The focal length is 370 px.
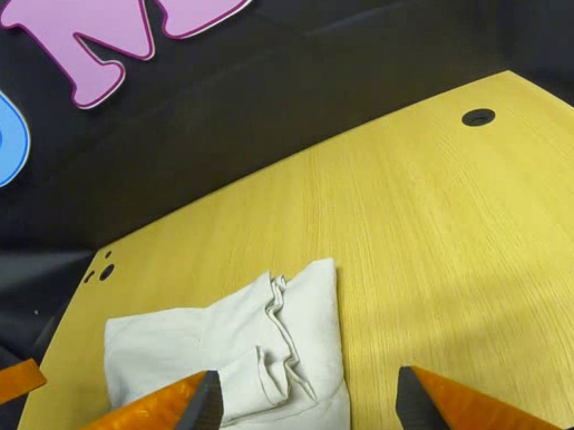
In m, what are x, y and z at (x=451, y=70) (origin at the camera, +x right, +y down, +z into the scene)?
(0.320, -0.325, 0.598)

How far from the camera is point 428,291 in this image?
0.336 metres

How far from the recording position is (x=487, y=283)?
30.1cm

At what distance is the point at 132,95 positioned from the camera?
58.4 cm

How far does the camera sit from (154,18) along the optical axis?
478 mm

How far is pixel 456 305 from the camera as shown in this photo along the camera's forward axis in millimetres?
303

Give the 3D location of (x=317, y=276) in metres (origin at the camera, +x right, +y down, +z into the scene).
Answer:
(0.033, 0.077, 0.387)

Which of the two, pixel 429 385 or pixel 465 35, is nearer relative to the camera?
pixel 429 385

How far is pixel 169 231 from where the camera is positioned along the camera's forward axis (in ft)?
2.716

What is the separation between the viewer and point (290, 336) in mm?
329

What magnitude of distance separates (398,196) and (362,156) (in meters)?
0.161

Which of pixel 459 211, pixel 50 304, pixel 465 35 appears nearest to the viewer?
pixel 459 211

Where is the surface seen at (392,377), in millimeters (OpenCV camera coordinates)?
(95, 166, 282)

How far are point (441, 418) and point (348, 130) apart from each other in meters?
0.673

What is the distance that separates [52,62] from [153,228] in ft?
1.784

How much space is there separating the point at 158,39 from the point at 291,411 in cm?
62.2

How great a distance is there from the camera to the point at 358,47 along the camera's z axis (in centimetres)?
56.3

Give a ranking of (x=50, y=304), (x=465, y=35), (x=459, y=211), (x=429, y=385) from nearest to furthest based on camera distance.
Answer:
(x=429, y=385), (x=459, y=211), (x=465, y=35), (x=50, y=304)

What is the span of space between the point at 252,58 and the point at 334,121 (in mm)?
220

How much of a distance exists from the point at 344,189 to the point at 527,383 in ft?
1.379

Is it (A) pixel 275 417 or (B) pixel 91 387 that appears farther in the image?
(B) pixel 91 387

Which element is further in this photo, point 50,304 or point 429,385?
point 50,304

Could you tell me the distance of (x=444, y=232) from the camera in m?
0.385
